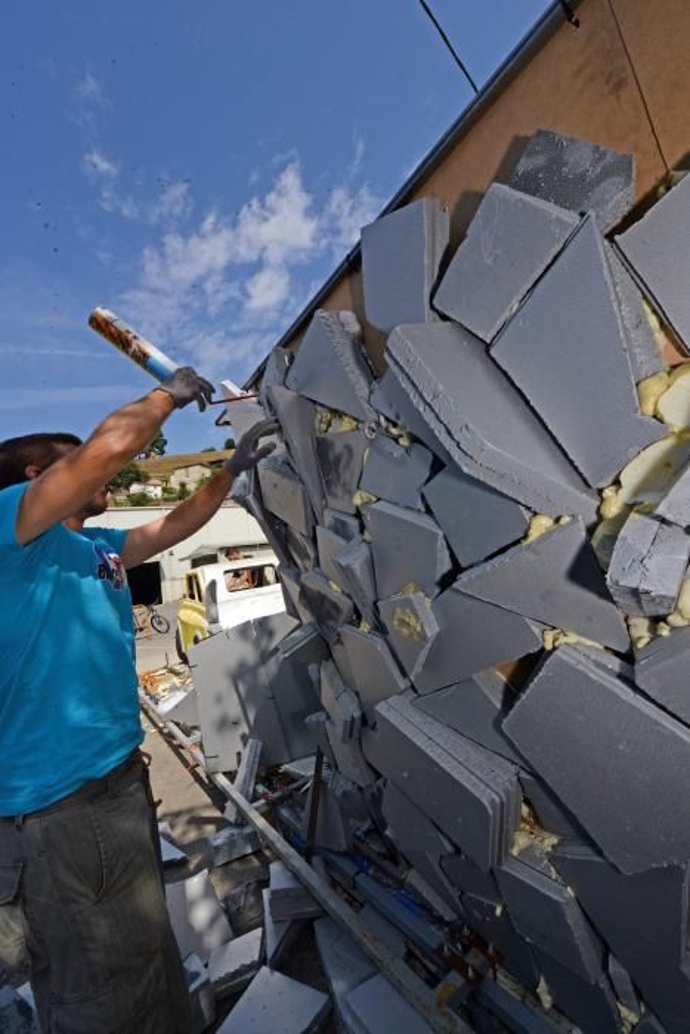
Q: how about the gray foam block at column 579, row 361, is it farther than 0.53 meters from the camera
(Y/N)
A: Y.
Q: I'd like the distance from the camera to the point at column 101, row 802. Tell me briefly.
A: Depth: 1.91 meters.
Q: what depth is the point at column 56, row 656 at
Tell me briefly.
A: Roughly 1.90 meters from the viewpoint.
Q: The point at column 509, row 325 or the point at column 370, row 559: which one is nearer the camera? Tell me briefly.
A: The point at column 509, row 325 is closer to the camera.
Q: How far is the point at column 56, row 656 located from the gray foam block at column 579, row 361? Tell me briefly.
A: Close to 1.72 meters.
